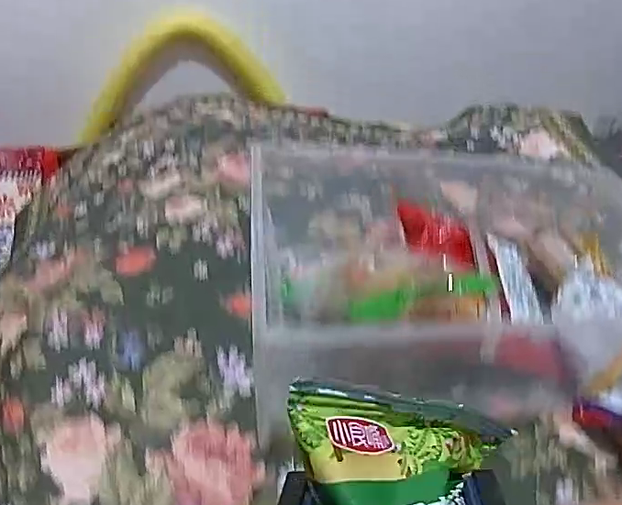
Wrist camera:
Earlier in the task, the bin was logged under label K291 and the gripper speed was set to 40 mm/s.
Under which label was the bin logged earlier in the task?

The bin was logged under label K291.

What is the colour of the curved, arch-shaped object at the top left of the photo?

Yellow

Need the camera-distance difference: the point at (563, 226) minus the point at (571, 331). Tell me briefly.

Close to 15.3cm.

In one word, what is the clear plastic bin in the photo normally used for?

Storage

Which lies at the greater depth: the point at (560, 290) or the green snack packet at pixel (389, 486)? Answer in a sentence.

That's the point at (560, 290).

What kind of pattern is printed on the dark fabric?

A floral pattern

